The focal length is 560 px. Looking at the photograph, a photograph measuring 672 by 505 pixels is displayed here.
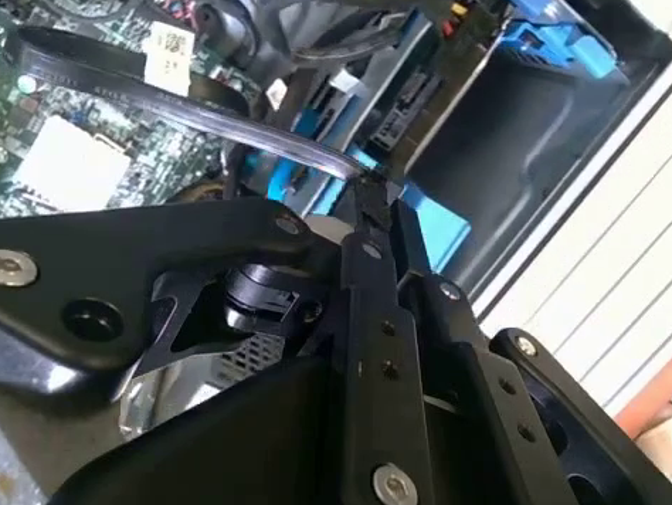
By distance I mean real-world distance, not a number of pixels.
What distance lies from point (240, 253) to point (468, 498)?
0.175 ft

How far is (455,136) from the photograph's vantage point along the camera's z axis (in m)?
0.282

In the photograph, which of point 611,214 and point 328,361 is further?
point 611,214

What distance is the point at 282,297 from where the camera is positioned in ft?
0.355

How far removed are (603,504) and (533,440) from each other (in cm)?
2.3

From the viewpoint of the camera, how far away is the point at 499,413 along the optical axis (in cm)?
8.2

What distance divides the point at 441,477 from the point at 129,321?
0.153 feet

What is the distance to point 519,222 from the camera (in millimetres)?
204

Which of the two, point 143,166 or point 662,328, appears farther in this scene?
point 662,328

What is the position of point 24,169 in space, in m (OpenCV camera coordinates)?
(-0.160, -0.043, 0.293)

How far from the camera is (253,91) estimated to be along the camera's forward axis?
0.298 metres

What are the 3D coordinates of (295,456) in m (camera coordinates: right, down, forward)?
(-0.005, 0.026, 0.072)

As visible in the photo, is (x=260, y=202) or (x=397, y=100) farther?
(x=397, y=100)

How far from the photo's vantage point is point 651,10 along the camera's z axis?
16.3cm

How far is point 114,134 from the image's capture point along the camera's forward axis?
298 millimetres

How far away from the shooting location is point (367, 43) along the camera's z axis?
0.623 ft

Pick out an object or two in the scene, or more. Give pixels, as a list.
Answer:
- flat black ribbon-like wire (190, 104)

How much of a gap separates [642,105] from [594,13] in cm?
3.3
